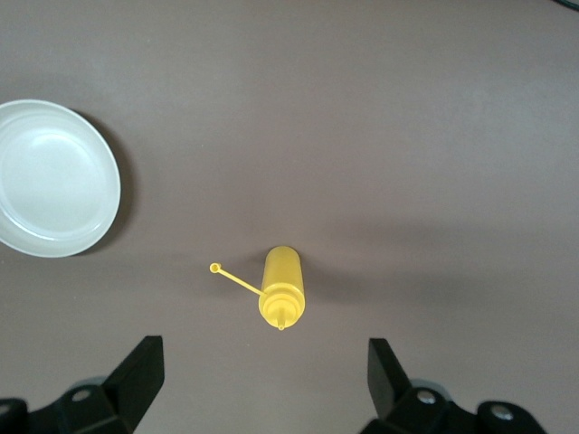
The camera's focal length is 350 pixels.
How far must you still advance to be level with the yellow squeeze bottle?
173 mm
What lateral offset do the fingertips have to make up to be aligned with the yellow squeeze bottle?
right: 3 mm
